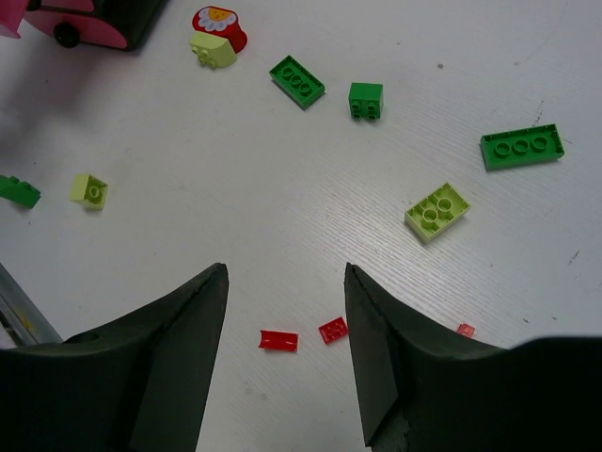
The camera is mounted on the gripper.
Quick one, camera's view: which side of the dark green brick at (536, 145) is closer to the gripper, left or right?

left

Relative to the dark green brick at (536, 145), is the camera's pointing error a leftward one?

yes

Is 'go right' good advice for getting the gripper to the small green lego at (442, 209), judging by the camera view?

yes

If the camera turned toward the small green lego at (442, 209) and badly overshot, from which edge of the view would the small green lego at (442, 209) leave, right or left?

left

